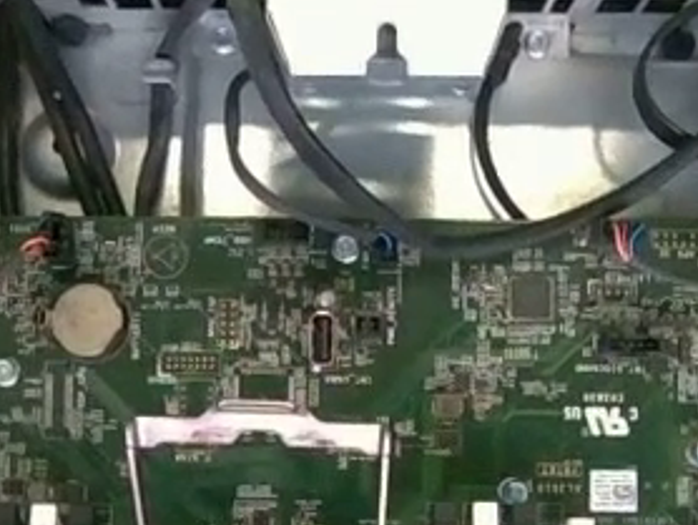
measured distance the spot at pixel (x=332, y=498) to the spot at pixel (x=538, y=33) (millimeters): 148
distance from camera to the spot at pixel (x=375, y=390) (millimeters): 273
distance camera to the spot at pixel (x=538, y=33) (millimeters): 304
